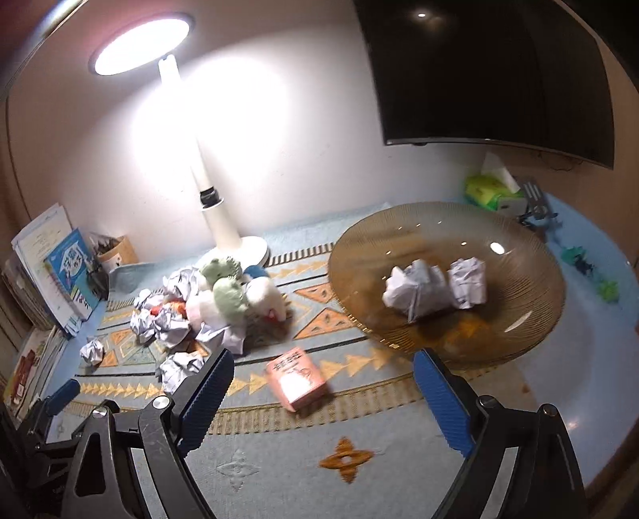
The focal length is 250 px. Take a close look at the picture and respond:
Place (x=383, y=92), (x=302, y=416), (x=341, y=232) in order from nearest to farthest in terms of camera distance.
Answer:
(x=302, y=416) < (x=383, y=92) < (x=341, y=232)

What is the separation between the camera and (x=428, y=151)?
426mm

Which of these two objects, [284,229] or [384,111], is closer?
[384,111]

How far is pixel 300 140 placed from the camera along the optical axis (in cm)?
40.1

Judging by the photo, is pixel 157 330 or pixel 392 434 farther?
pixel 157 330

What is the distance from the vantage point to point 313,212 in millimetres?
490

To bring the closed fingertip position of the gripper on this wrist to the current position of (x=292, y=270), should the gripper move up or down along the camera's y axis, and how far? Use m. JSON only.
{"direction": "up", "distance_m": 0.056}

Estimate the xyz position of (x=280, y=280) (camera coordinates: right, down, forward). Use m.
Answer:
(-0.064, -0.004, 0.373)

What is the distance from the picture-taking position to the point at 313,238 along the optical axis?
45.4 centimetres

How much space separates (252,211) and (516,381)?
0.512 meters

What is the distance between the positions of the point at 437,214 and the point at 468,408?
32.0 centimetres

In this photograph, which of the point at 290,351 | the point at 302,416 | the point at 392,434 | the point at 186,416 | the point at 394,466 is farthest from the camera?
the point at 290,351

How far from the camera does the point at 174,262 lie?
50.4cm

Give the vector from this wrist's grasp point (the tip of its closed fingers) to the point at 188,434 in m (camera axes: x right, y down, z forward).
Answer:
(-0.045, 0.013, -0.068)

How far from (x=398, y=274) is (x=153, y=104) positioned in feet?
1.757

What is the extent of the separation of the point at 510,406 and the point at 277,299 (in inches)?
10.82

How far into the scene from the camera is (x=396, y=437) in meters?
0.170

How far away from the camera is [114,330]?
0.359 meters

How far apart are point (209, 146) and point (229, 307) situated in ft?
1.095

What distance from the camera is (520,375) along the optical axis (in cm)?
17.2

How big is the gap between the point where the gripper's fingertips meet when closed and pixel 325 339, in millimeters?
143

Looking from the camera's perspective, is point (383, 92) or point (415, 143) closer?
point (383, 92)

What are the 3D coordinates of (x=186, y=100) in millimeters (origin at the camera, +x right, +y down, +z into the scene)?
(-254, -341, 312)

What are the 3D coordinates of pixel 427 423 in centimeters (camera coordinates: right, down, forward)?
(9.0, 12.1, 17.3)

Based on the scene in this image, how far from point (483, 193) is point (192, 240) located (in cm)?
64.0

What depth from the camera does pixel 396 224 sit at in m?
0.333

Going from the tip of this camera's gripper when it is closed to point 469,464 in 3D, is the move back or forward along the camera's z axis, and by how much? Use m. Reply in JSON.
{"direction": "back", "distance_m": 0.087}
